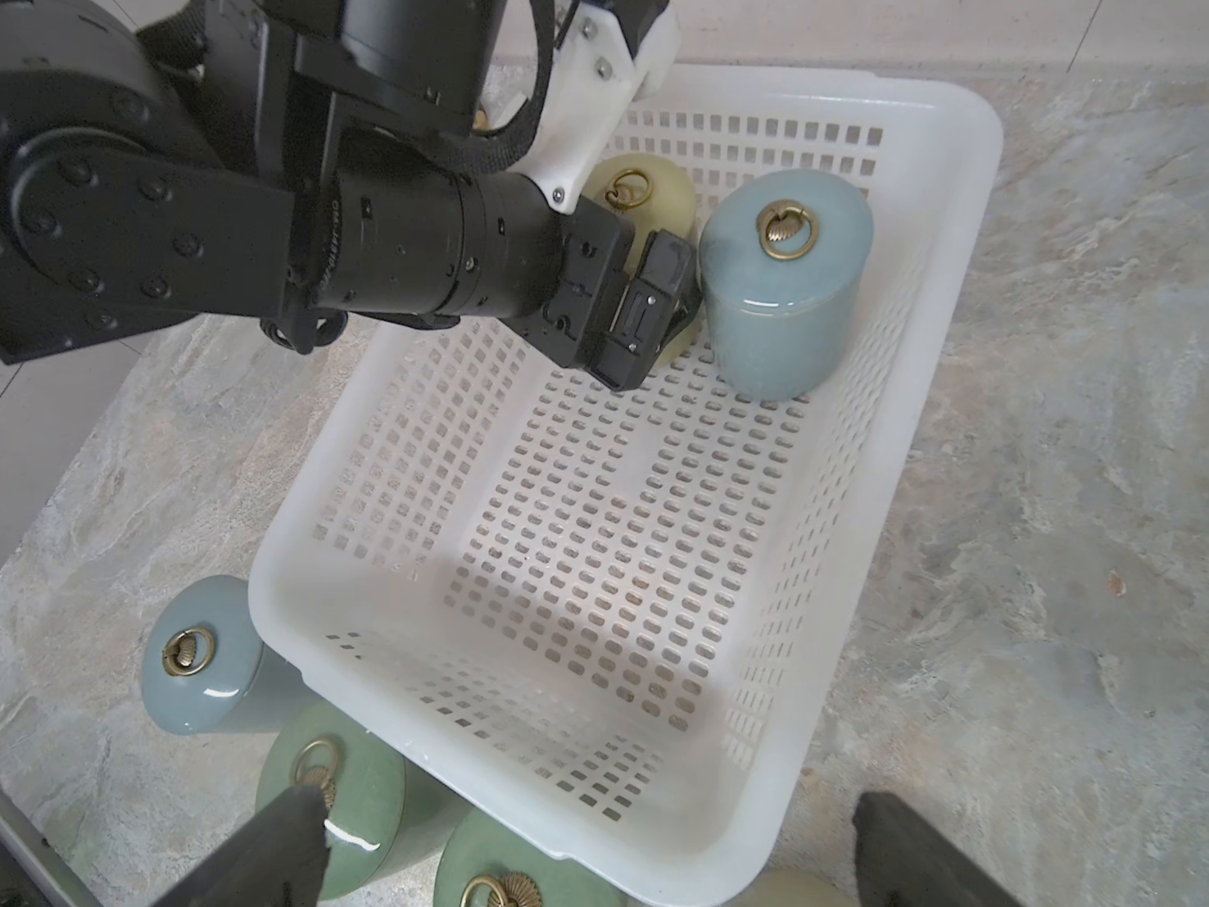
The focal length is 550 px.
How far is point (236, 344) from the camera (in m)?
0.53
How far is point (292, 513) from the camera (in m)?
0.29
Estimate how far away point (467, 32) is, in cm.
15.1
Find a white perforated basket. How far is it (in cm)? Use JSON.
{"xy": [964, 233], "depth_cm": 23.1}
